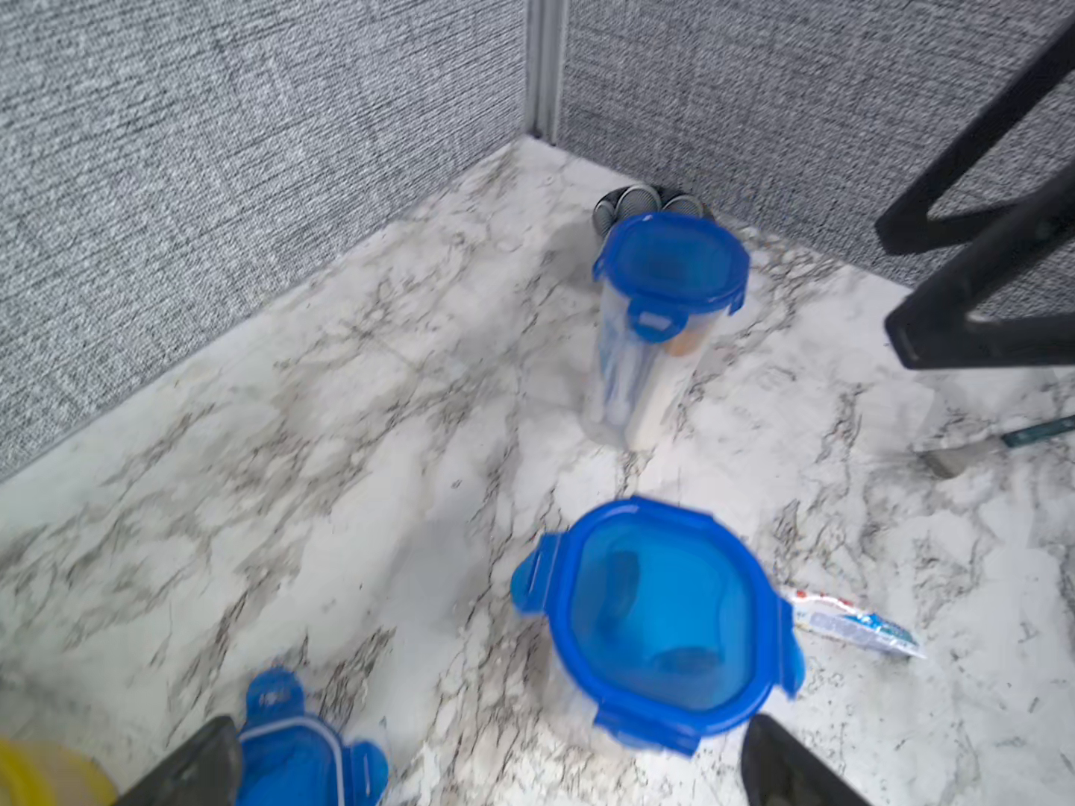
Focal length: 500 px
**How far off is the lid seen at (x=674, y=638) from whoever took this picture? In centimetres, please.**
Approximately 18.0 cm.

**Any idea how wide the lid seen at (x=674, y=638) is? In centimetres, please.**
Around 8.2 cm, I'd say.

